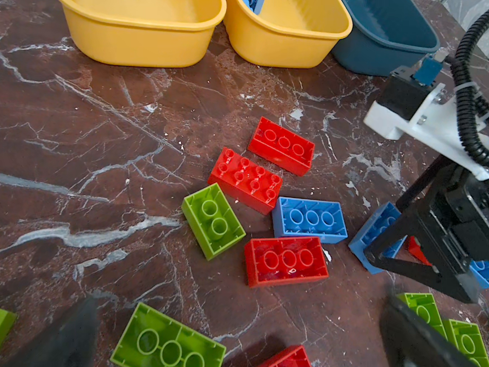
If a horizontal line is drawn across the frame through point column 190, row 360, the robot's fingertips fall above it.
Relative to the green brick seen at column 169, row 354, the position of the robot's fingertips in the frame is higher.
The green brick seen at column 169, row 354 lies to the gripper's left.
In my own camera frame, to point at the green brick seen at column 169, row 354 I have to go down.
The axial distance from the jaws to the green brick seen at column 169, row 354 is 4.7 centimeters.
